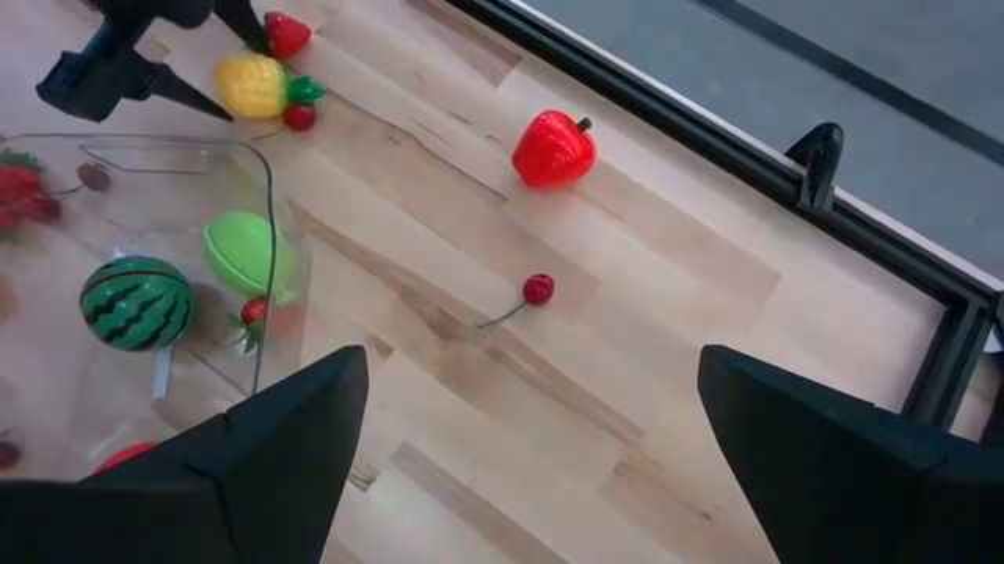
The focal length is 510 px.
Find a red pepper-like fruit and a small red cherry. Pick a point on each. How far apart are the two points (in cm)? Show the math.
Red pepper-like fruit: at (556, 149), depth ≈ 36.7 cm
Small red cherry: at (301, 112), depth ≈ 40.8 cm
Difference in the image plane ≈ 20.4 cm
Depth difference = 40.8 - 36.7 = 4.1 cm
Distance = √(difference in the image plane² + depth difference²) = √(20.4² + 4.1²) = 20.8 cm
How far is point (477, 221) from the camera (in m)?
0.399
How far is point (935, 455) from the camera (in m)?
0.062
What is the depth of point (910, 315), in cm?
38.6
